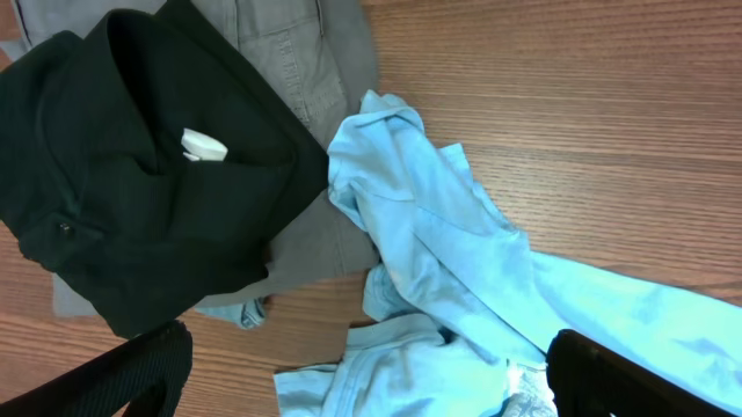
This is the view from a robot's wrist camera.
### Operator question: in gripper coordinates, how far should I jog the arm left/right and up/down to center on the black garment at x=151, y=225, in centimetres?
left: 14.9 cm / down: 4.8 cm

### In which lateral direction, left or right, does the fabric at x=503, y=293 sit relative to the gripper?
right

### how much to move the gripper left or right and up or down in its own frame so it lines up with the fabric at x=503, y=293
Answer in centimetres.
right: 10.5 cm / down: 12.0 cm

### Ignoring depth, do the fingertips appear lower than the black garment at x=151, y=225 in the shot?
yes

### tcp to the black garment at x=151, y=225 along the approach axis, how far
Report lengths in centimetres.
15.1 cm

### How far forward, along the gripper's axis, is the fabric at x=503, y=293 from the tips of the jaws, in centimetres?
16.9 cm

